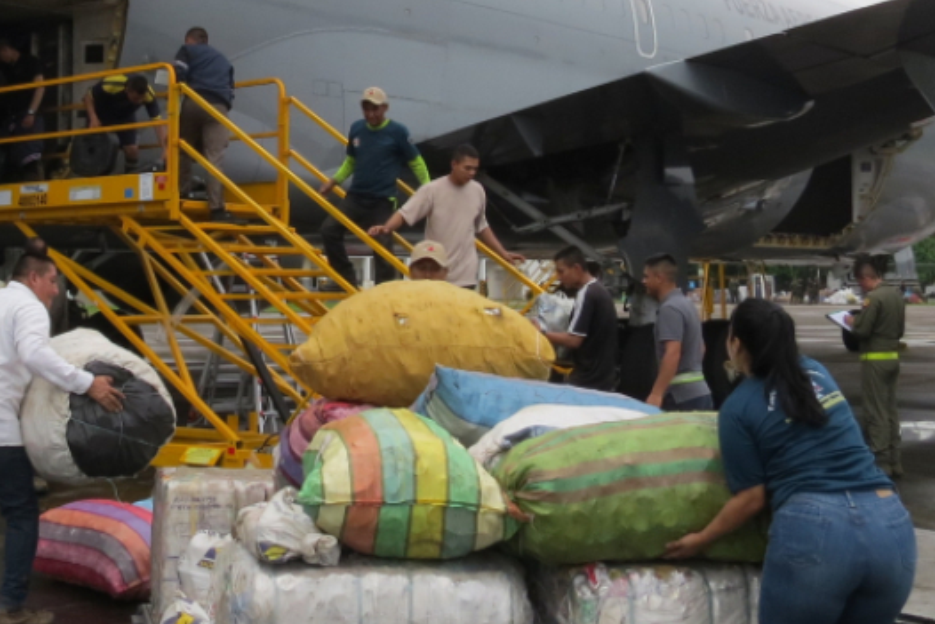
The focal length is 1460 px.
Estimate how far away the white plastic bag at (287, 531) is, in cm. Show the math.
Edges: (236, 537), (336, 537)
Physical span: about 26.8 cm
Span in the image = 336 - 236 = 100 px
Depth = focal length * physical span / span in the image = 1460 * 26.8 / 100 = 391.3 cm
